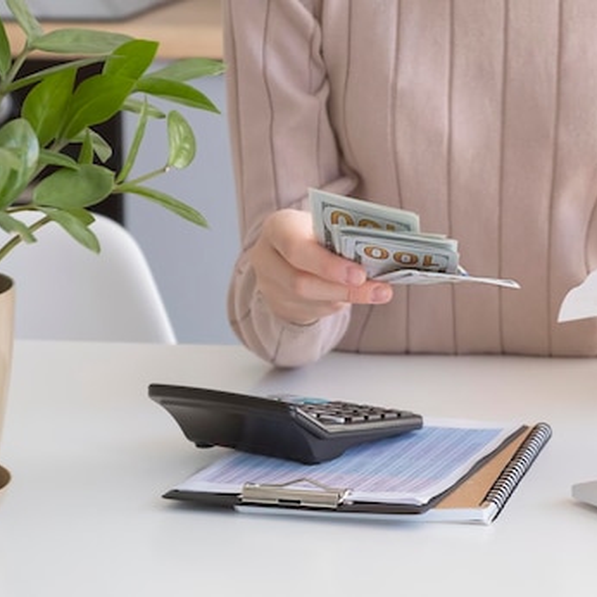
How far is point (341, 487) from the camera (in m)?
2.017
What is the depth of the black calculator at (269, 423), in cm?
206.5
